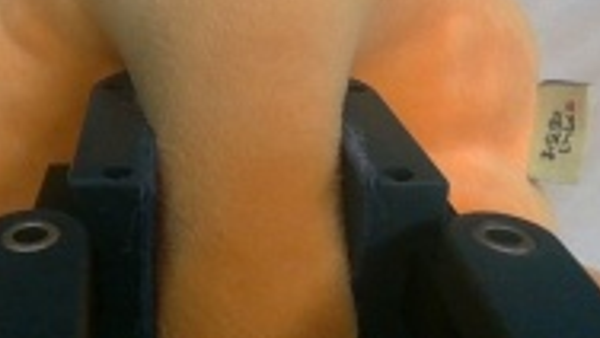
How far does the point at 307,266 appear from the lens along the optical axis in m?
0.084

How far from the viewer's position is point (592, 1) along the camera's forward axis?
235 mm

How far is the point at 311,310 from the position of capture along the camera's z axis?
84 millimetres

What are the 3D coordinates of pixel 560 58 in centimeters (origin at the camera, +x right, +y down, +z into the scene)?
(7.7, -3.4, 22.6)

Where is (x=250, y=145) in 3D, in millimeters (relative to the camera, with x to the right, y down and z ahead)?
(-6, -3, 84)

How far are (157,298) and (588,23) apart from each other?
0.192 meters

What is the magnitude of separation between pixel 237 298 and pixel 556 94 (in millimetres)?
164

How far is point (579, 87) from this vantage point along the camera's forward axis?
0.222 m

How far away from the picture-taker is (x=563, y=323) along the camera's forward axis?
0.068m

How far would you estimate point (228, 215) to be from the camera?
83 millimetres

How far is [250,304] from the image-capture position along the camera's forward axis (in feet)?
0.271

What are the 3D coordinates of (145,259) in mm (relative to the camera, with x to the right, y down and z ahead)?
(-18, 11, 80)

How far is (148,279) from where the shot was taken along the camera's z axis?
0.265ft

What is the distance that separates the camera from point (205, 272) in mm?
83

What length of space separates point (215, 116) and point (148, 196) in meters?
0.013

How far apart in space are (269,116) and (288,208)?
1.1 centimetres

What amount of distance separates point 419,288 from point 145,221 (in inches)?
1.25

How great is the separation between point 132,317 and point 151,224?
11 millimetres
